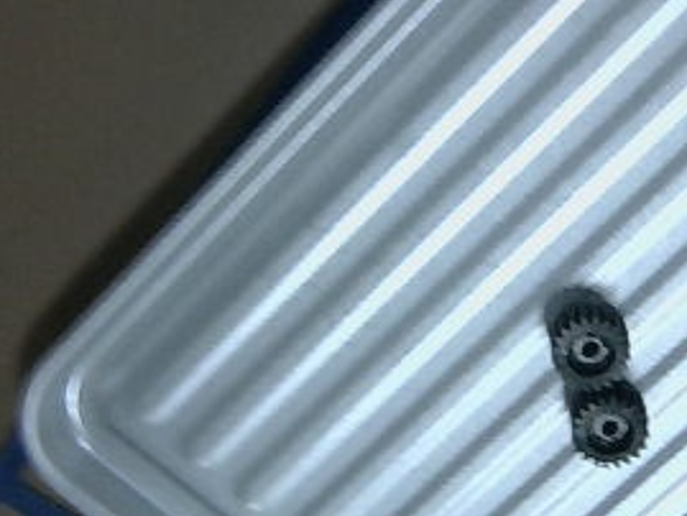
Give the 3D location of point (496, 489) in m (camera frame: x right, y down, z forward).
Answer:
(0.044, 0.067, 0.342)

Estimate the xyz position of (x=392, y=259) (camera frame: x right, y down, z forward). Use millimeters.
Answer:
(13, 0, 324)

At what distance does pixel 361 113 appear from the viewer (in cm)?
31.3

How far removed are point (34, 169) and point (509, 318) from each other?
13.3 centimetres

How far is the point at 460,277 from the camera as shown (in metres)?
0.323

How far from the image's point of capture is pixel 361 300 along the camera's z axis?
0.329 m

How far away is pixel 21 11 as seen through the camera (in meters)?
0.319

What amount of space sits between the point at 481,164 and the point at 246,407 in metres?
0.097

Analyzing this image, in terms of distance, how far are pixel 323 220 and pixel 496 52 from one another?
2.57 inches

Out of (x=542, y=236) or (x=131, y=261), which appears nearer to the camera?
(x=542, y=236)

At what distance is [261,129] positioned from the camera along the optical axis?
0.315m

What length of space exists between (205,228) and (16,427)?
8.4cm

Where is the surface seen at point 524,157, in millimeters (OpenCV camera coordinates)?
(47, -27, 310)

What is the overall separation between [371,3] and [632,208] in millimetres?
87

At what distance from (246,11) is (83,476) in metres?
0.140

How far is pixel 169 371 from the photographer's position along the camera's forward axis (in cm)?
34.4

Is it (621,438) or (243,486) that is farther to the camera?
(243,486)

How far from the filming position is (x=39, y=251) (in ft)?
1.117

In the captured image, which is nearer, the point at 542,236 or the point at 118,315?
the point at 542,236

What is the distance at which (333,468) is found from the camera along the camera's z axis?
0.347 meters

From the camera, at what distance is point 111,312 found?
33.8 cm
